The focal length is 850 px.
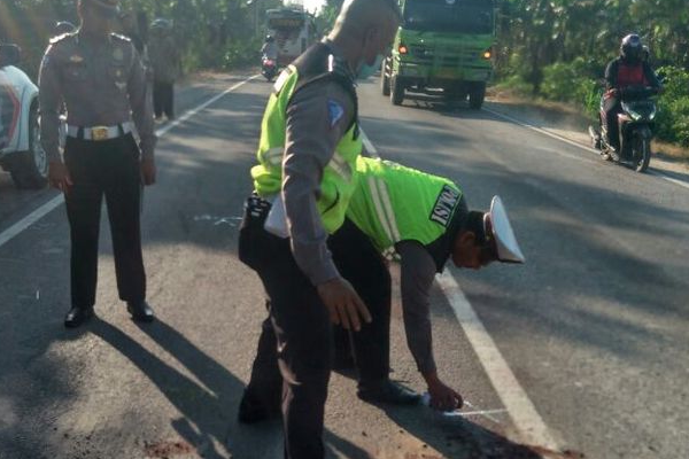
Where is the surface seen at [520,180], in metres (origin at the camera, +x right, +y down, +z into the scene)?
(2.18, -0.60, 10.54)

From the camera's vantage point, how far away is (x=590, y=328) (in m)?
5.31

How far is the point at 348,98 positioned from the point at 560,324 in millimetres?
3229

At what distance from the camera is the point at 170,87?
15.1m

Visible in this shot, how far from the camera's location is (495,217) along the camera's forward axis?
3467mm

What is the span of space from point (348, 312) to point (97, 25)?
274 cm

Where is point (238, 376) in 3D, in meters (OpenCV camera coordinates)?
(-0.54, 0.75, 4.30)

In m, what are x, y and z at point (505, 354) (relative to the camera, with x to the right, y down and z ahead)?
(0.90, 0.70, 4.80)

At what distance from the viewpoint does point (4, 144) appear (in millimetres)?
7924

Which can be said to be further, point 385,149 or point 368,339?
point 385,149

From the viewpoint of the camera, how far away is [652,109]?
1177 centimetres

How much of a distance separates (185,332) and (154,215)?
3203 mm

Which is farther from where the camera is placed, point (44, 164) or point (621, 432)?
point (44, 164)

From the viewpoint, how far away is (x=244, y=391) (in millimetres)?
3963

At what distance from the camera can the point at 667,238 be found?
7.82 m

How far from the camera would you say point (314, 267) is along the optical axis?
2581 millimetres

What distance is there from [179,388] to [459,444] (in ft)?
4.54

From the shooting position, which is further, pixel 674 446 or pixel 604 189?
pixel 604 189

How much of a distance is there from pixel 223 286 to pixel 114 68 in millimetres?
1794

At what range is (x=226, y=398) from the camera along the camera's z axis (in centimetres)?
404

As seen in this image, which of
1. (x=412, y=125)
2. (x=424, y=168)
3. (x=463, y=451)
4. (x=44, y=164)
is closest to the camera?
(x=463, y=451)

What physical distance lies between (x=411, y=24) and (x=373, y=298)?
1698cm

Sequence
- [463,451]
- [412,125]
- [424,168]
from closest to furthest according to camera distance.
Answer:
[463,451] → [424,168] → [412,125]
